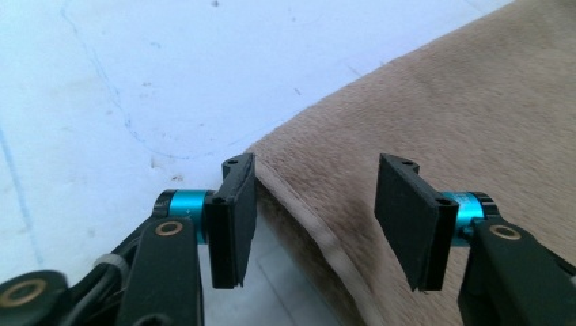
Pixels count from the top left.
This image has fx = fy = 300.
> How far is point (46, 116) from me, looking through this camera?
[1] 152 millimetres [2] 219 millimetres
[1] 152 millimetres
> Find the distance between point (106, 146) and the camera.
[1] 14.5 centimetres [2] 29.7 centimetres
[1] 14.5 centimetres
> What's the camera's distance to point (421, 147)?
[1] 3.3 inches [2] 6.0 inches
[2] 6.0 inches
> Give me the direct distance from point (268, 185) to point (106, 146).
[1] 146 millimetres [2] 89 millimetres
[2] 89 millimetres
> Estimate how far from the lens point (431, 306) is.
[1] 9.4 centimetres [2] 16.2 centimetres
[1] 9.4 centimetres
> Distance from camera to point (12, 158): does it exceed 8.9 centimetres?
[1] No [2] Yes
[2] Yes
